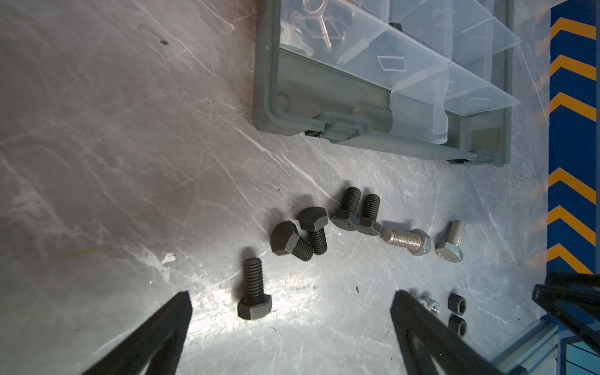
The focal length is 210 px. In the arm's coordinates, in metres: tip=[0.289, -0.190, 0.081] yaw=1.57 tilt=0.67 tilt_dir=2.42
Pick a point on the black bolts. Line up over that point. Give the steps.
Black bolts: at (253, 292)
Going straight down, the gripper lands at: (251, 264)
Offset right in the picture ≈ 0.001 m
Offset up in the picture ≈ -0.017 m
Picture right, in the arm's axes = (cos(yaw), sin(yaw)) = (cos(1.57), sin(1.57)) = (0.001, 1.000)
Picture up, in the arm's axes = (-sin(yaw), cos(yaw)) = (-1.000, 0.001)
Move = offset right × picture right + offset up × picture up = 0.001 × (0.001, 1.000) + (-0.017) × (-1.000, 0.001) = (0.017, 0.001) m
New position = tip + move = (0.289, -0.190) + (0.017, 0.001) = (0.306, -0.189) m
Length of the move = √(0.017² + 0.001²) = 0.017 m
Lined up before the move (within 0.02 m)? 0.017 < 0.02, so yes
